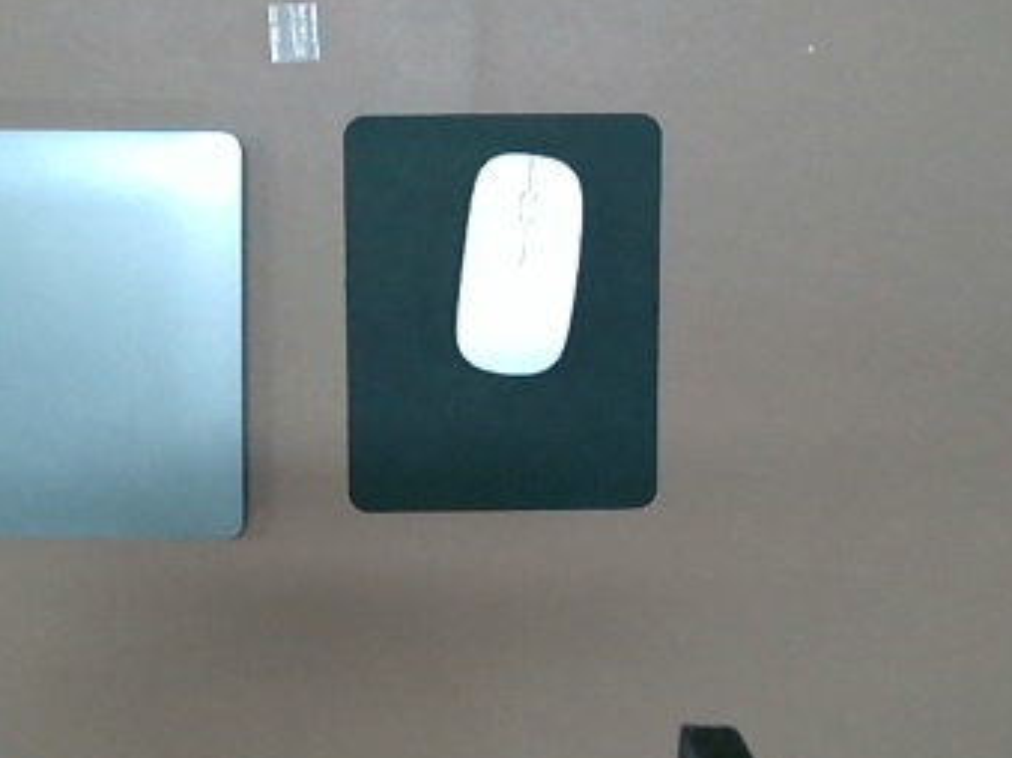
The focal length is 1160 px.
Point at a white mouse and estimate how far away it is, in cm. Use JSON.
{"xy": [526, 204], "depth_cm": 59.6}
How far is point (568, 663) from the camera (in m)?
0.623
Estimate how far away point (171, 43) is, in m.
0.586
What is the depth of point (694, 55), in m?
0.591
